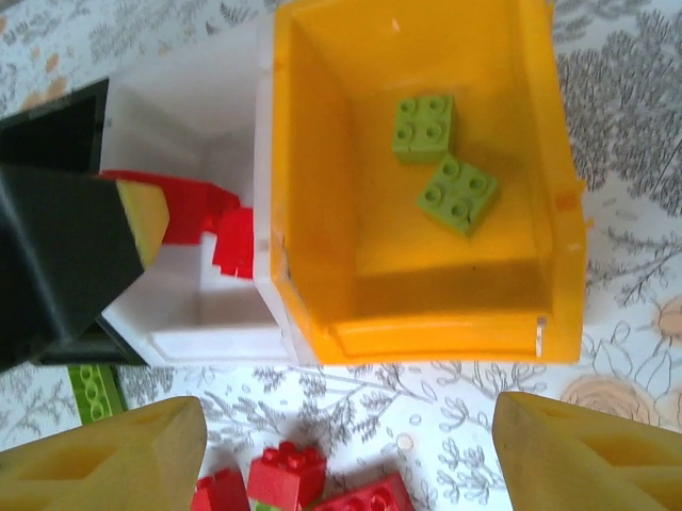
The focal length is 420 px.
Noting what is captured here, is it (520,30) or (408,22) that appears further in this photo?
(408,22)

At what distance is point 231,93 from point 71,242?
0.527ft

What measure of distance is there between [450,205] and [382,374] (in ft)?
0.330

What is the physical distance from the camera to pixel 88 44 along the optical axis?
0.412 m

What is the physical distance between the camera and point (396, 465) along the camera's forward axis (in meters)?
0.222

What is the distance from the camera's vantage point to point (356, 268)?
0.246 m

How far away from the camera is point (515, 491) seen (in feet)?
0.274

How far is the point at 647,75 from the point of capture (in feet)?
0.680

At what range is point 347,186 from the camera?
0.246 metres

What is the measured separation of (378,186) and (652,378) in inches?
6.54

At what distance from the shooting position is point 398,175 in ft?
0.811

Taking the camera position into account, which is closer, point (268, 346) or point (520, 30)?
point (520, 30)

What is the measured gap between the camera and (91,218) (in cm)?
14.0

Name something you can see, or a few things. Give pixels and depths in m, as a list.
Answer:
- red bricks (286, 474): 0.213 m

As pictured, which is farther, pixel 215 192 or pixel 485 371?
pixel 215 192

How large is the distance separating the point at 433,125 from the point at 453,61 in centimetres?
4.6

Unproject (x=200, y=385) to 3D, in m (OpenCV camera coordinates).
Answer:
(-0.098, 0.089, 0.283)

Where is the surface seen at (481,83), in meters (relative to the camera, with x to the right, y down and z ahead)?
(0.079, -0.099, 0.238)
